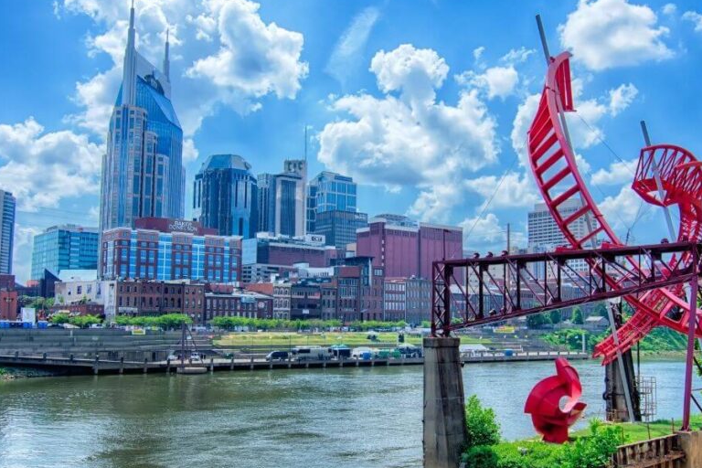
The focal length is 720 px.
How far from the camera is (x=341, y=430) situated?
5735 centimetres

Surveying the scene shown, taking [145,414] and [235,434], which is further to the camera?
[145,414]

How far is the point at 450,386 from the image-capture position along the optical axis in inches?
1268

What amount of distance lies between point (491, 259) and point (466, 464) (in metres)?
9.79

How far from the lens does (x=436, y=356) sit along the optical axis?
107ft

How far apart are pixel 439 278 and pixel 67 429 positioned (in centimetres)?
3610

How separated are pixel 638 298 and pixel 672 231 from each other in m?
8.47

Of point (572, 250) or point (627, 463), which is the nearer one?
point (627, 463)

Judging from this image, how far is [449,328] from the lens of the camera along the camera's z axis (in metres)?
34.0

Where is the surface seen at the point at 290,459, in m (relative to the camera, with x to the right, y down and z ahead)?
(-3.84, 14.34, 45.89)

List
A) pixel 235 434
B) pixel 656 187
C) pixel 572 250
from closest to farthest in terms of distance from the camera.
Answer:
pixel 572 250
pixel 656 187
pixel 235 434

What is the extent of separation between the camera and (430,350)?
108ft

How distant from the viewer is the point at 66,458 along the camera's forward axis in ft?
153

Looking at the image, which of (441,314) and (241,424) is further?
(241,424)

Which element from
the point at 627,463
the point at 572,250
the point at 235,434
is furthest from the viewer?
the point at 235,434

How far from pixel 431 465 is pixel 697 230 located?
845 inches

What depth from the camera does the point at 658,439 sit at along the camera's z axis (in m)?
28.3

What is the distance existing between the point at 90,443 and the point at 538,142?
36.8m

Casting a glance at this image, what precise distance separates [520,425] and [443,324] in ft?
87.9

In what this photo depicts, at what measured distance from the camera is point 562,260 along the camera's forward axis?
33.3m

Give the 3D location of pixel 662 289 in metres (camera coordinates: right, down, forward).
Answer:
(17.87, 3.18, 40.38)

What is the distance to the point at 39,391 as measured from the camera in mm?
81175

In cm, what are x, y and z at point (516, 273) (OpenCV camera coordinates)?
(779, 187, 3333)
